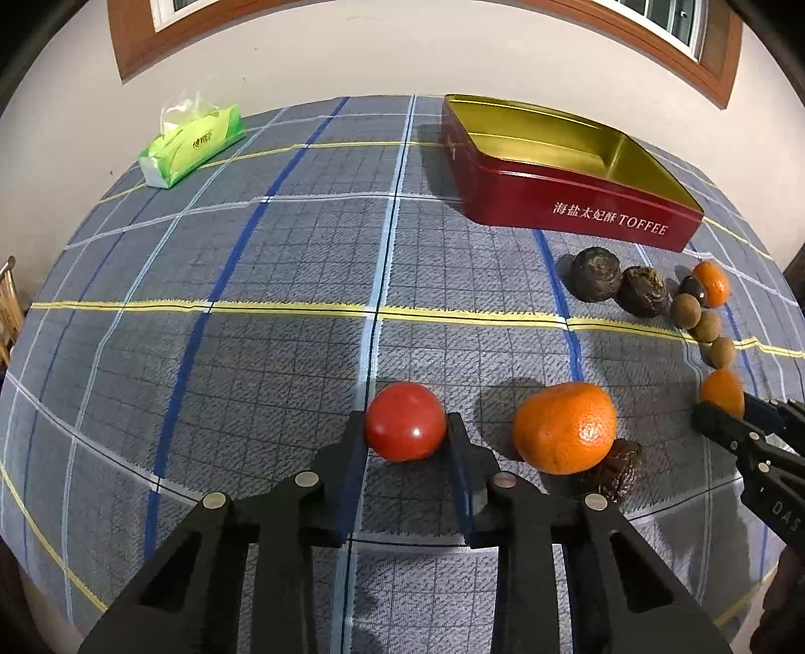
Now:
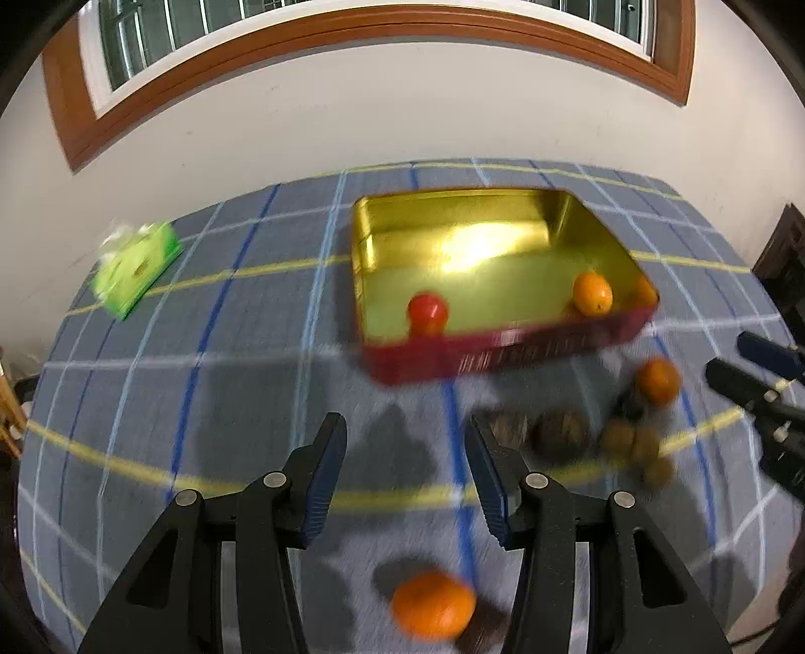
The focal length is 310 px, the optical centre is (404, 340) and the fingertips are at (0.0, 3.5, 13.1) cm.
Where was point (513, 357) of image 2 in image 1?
[596, 218]
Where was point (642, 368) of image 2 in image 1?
[697, 266]
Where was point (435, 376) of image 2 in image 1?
[526, 225]
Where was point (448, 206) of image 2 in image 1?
[527, 124]
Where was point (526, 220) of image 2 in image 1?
[584, 151]
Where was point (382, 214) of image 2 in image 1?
[469, 115]
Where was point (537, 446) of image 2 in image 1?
[623, 300]
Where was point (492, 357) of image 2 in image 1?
[580, 211]
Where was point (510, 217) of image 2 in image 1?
[575, 143]
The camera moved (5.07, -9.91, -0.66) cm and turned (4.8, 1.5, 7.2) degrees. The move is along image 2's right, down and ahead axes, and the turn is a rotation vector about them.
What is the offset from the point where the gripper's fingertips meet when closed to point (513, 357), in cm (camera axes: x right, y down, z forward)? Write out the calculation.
Match in image 1: (596, 218)
Lens distortion: too large to triangulate
Depth ≈ 19.9 cm
Right of the camera ≈ 7.4 cm
Down from the camera ≈ 1.1 cm
From the fingertips = (right, down, depth) - fingertips = (7.4, 1.1, 19.9) - (0.0, 3.5, 13.1) = (7.4, -2.4, 6.8) cm
Is that point where the fingertips would close? no
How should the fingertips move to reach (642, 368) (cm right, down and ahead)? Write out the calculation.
Match in image 1: (697, 266)
Lens distortion: too large to triangulate
Depth ≈ 18.4 cm
Right of the camera ≈ 18.2 cm
Down from the camera ≈ 2.1 cm
From the fingertips = (right, down, depth) - fingertips = (18.2, 2.1, 18.4) - (0.0, 3.5, 13.1) = (18.2, -1.4, 5.3) cm
Is that point where the fingertips would close? no
